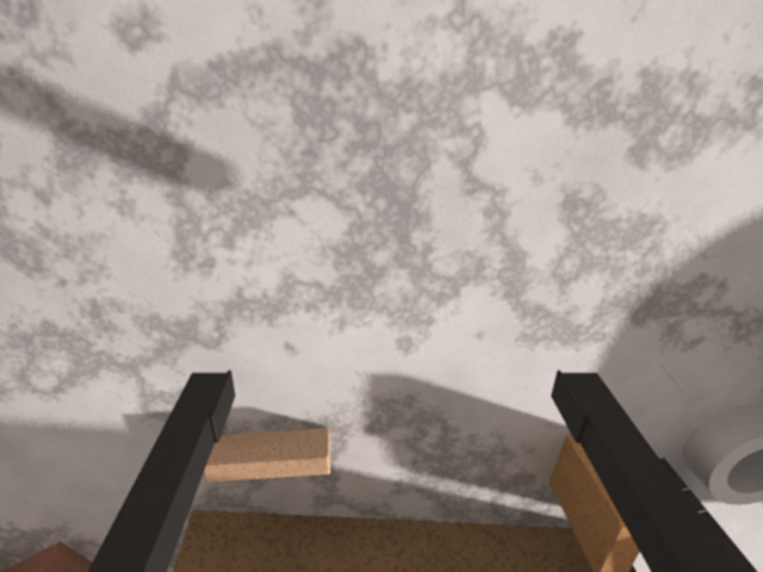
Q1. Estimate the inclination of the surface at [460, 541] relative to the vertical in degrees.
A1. 0 degrees

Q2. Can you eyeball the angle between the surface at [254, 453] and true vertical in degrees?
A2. 0 degrees

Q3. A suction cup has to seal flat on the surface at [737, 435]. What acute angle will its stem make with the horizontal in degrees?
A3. 0 degrees

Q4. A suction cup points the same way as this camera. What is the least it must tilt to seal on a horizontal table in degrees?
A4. 27 degrees

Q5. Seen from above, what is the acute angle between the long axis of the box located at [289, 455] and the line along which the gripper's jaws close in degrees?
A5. 2 degrees

